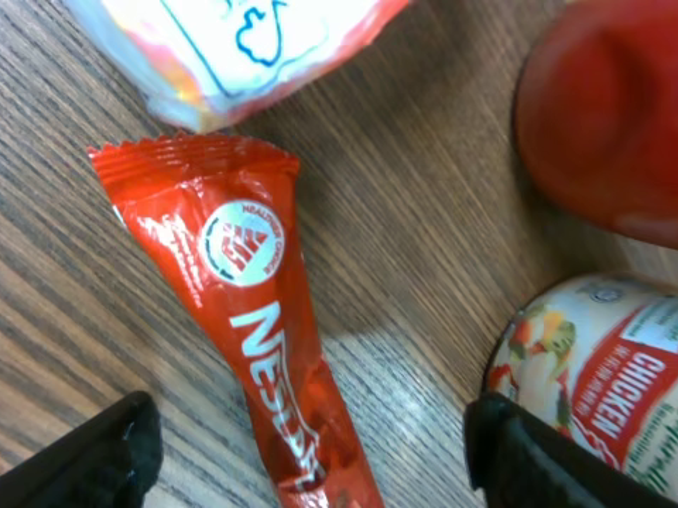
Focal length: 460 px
Prompt: Point x=557, y=462 is it farther from camera than point x=461, y=370?
[1] No [2] Yes
Response: [1] No

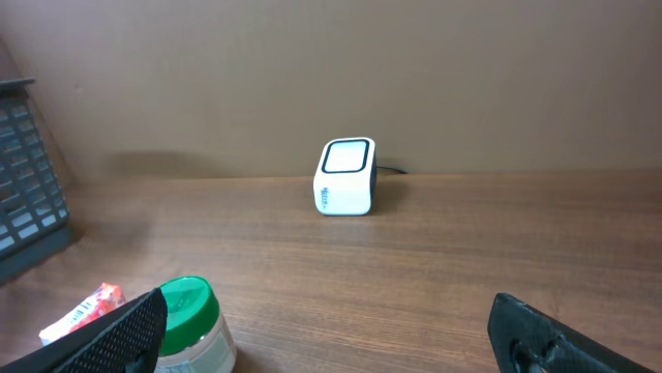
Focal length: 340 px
Prompt: Point x=547, y=127 is it farther from camera than point x=67, y=170?
[1] No [2] Yes
Response: [1] No

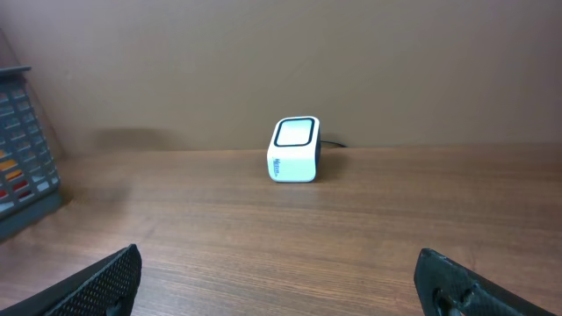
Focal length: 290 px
Prompt: Point x=159, y=132 is it farther from camera than point x=315, y=49?
[1] No [2] Yes
Response: [2] Yes

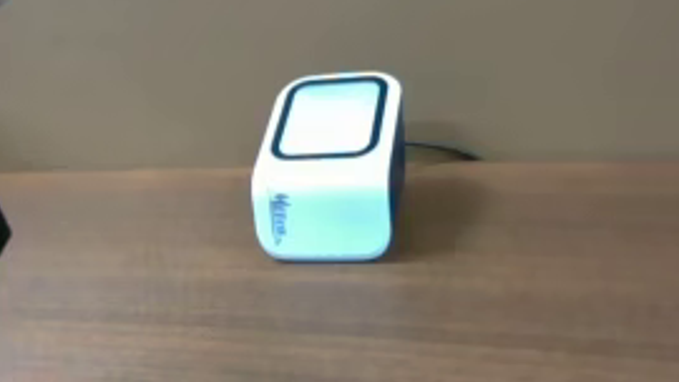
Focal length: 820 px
Prompt: Point x=328, y=338 is it farther from camera than point x=466, y=49?
[1] Yes [2] No
Response: [2] No

